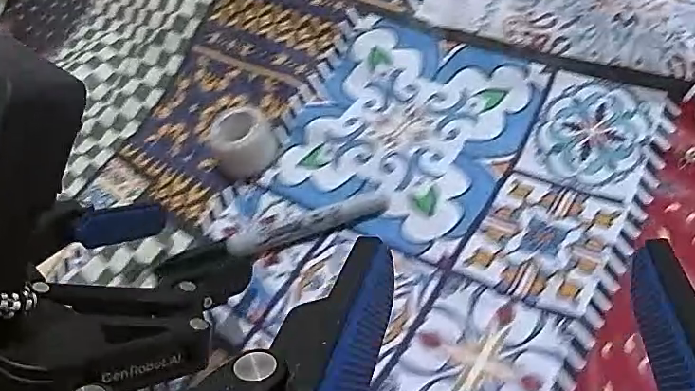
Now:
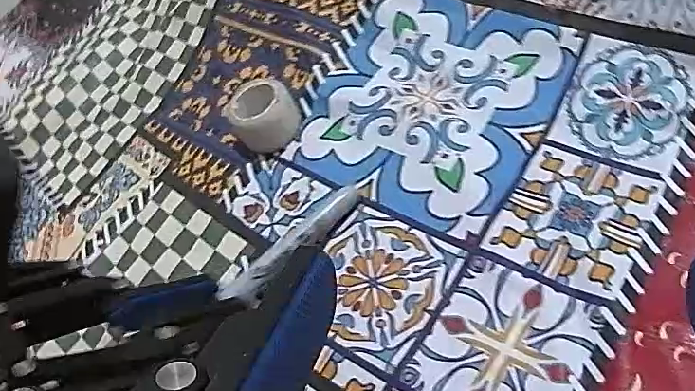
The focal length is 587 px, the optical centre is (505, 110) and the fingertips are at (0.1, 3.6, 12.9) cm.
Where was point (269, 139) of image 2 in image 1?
[247, 165]
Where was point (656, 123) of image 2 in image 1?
[619, 153]
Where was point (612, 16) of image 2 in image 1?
[576, 54]
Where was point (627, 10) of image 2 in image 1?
[591, 49]
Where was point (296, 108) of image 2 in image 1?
[272, 137]
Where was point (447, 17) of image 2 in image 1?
[420, 53]
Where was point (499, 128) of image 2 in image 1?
[470, 158]
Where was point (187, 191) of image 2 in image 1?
[164, 213]
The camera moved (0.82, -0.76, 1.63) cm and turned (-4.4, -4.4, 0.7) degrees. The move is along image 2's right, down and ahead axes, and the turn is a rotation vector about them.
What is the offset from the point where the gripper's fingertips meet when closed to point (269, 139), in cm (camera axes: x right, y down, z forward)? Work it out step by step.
Same point in image 1: (247, 165)
Lens distortion: too large to triangulate
Estimated depth ≈ 29.5 cm
Right of the camera ≈ -12.6 cm
Down from the camera ≈ 1.5 cm
Offset = (right, down, depth) - fingertips = (-12.6, 1.5, 29.5) - (0.1, 3.6, 12.9) = (-12.7, -2.1, 16.6) cm
Between the fingers? no
